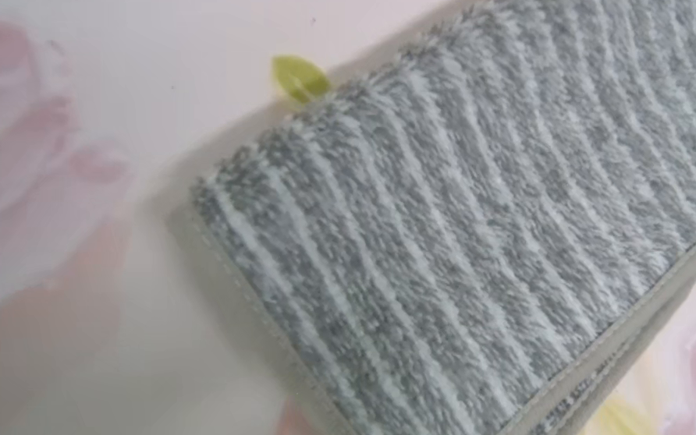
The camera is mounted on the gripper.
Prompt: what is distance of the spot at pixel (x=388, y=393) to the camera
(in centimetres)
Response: 14.7

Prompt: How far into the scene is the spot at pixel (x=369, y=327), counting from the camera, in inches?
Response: 5.9

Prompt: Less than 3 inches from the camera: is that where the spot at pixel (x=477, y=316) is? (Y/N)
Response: N

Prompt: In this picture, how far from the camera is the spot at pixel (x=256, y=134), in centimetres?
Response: 16.2

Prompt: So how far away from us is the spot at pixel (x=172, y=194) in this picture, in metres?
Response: 0.157

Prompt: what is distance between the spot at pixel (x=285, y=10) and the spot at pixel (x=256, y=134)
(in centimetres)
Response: 3.7

